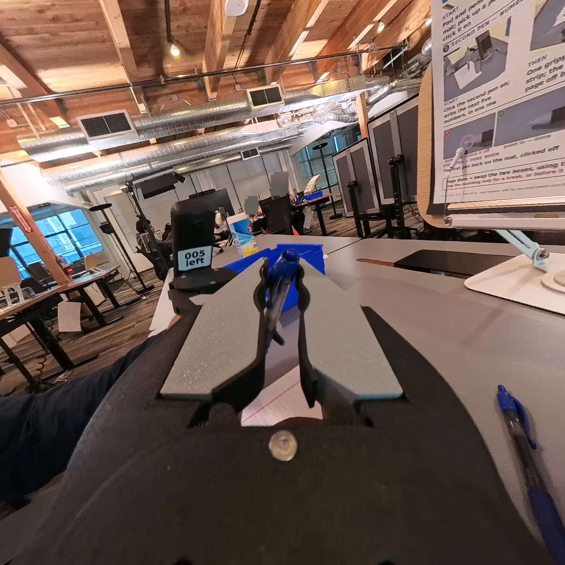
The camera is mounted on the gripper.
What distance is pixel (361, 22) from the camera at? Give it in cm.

Pixel (361, 22) sits about 377.8 cm away.

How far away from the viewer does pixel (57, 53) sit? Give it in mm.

Estimated at 2927 mm.

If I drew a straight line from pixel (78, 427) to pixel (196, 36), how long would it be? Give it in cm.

493.2 cm

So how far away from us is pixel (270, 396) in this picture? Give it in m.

It's about 0.296 m away.

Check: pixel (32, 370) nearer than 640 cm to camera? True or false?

True.

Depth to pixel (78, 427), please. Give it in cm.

Pixel (78, 427) sits about 30.8 cm away.

